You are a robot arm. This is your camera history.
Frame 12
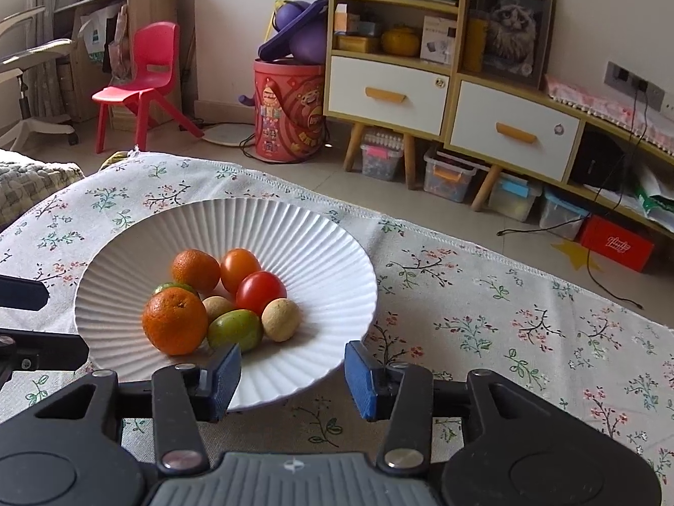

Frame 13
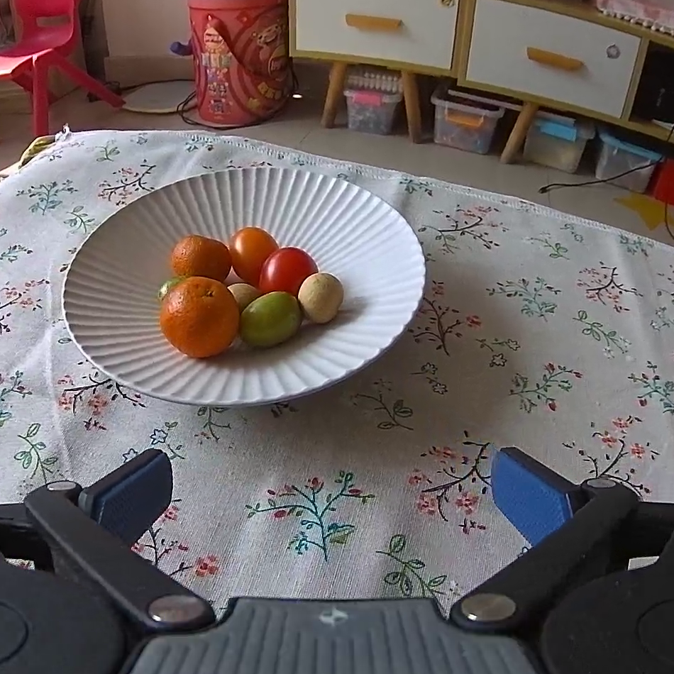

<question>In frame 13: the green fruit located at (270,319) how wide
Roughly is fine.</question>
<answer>3 cm</answer>
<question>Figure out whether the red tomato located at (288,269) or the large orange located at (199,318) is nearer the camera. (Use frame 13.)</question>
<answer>The large orange</answer>
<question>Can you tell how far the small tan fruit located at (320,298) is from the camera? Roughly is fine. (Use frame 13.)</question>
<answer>28 cm</answer>
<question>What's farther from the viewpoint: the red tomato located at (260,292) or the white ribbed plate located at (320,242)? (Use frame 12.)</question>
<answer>The white ribbed plate</answer>
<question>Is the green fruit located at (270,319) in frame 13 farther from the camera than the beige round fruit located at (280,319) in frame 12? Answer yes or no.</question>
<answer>Yes</answer>
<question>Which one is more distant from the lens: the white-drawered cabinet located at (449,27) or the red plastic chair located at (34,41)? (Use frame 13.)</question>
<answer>The red plastic chair</answer>
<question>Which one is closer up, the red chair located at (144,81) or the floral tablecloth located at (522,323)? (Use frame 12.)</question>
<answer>The floral tablecloth</answer>
